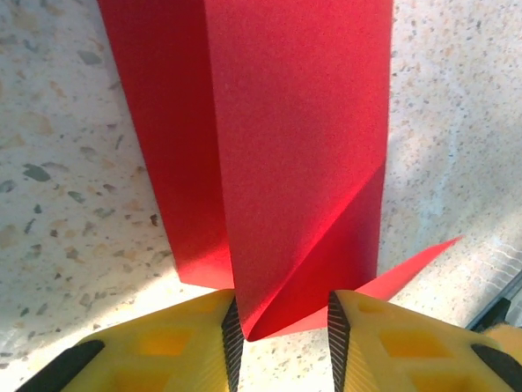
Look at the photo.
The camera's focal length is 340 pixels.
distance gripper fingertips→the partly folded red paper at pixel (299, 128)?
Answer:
Around 0.051 meters.
